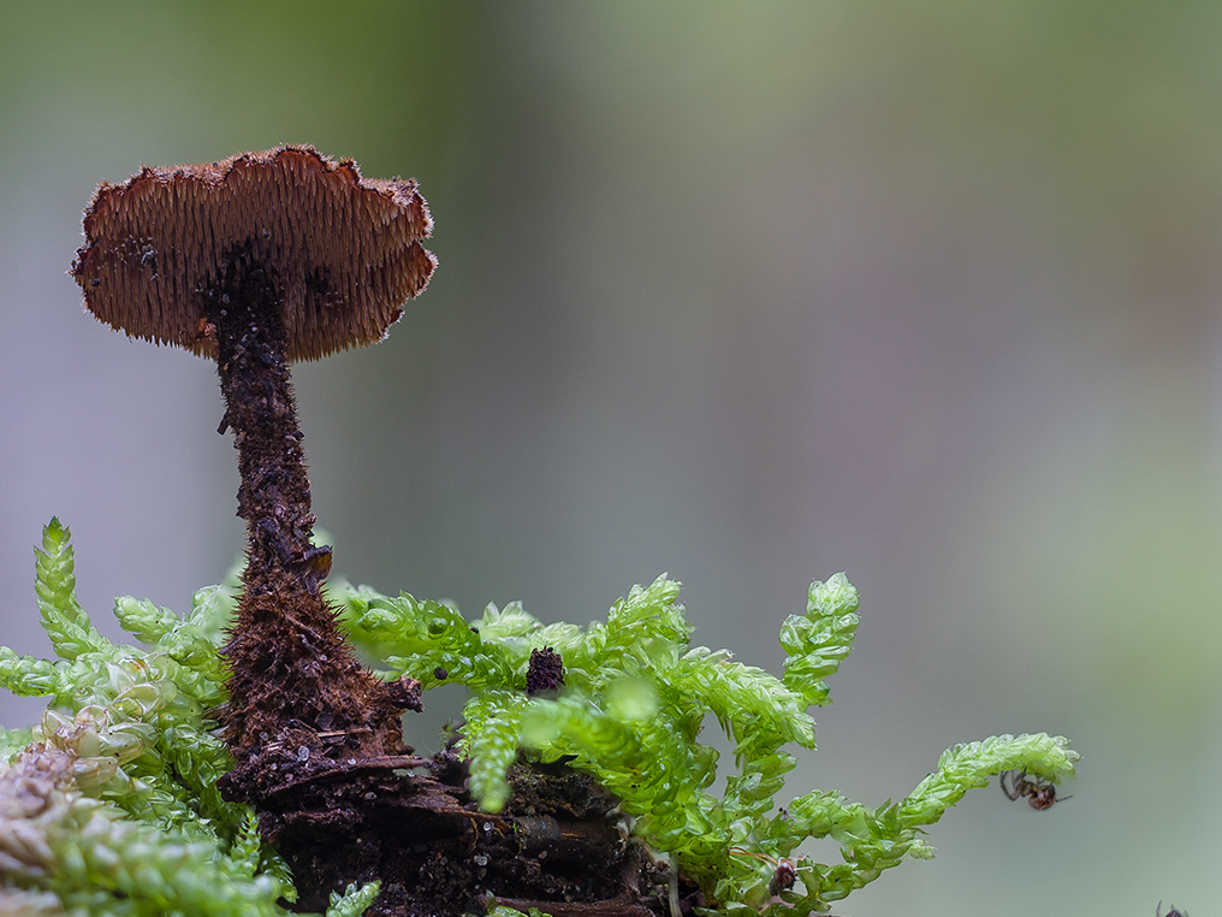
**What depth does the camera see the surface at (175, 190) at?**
45 millimeters

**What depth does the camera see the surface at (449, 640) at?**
51 millimeters

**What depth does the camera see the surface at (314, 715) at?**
47 millimeters

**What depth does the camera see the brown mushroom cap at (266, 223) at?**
47 millimeters

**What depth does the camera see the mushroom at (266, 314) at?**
50 millimeters

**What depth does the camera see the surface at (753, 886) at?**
45 millimeters

